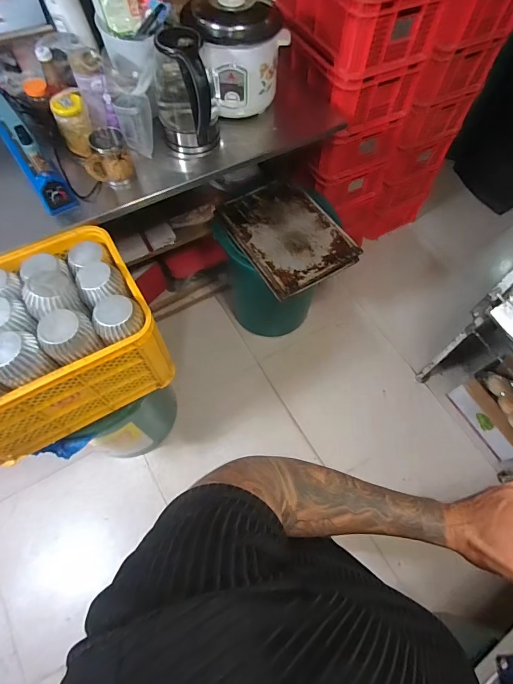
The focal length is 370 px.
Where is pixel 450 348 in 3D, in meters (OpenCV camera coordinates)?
(0.696, 0.025, 1.300)

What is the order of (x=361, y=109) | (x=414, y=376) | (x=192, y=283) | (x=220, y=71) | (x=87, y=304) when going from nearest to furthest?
1. (x=87, y=304)
2. (x=220, y=71)
3. (x=361, y=109)
4. (x=414, y=376)
5. (x=192, y=283)

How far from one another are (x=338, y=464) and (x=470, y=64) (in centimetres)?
147.5

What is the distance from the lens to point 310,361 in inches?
61.92

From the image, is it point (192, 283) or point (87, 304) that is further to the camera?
point (192, 283)

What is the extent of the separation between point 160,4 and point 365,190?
38.26 inches

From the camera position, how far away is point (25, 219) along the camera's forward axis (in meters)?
1.061

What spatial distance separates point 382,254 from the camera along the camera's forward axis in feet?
5.536

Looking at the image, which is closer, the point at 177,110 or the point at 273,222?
the point at 177,110

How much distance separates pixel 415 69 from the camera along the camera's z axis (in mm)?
1134

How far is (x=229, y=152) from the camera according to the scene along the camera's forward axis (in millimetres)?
1081

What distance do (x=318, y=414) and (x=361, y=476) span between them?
287 millimetres

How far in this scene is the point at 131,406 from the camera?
104.1 cm

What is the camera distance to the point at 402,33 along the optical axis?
102.1cm

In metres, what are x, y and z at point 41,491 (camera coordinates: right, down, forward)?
(-0.781, 0.545, 1.372)

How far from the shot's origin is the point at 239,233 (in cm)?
126.1

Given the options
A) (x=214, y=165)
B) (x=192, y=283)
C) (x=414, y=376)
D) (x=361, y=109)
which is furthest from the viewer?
(x=192, y=283)

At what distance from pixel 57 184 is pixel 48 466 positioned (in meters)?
1.150

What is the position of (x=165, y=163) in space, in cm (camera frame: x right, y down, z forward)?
(-24.8, -49.3, 104.7)

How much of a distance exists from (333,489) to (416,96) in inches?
54.14

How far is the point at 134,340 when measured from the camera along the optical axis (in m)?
0.798

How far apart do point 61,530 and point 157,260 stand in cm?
111.5

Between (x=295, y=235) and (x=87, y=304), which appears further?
(x=295, y=235)
